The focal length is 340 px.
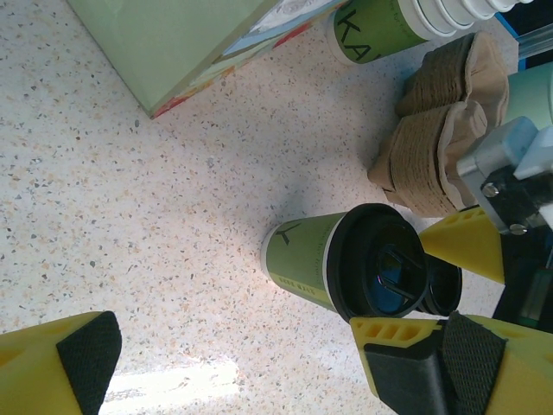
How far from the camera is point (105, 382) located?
0.087m

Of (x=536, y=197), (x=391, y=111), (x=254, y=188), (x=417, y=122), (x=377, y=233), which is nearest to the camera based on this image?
(x=536, y=197)

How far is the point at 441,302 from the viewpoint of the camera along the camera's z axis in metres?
0.398

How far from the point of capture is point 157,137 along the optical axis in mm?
258

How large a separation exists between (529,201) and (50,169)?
0.858ft

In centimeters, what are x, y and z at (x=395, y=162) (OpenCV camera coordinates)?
(12.3, -4.5, 34.7)

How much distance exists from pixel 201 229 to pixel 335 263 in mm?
118

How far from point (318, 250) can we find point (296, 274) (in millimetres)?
33

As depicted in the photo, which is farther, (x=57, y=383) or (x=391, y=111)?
(x=391, y=111)

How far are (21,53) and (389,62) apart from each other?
391 mm

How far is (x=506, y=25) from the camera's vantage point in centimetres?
69.0

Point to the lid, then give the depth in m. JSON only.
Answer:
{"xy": [380, 272], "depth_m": 0.218}

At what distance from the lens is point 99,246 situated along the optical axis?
0.760 ft

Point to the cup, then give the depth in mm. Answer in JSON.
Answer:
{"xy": [298, 264], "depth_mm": 250}

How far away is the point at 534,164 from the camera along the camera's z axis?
0.125 m

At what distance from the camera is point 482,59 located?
1.268 feet

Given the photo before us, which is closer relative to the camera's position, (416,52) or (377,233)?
(377,233)

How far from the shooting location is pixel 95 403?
0.269ft

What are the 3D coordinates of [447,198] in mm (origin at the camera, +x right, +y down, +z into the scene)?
(167, -8, 326)
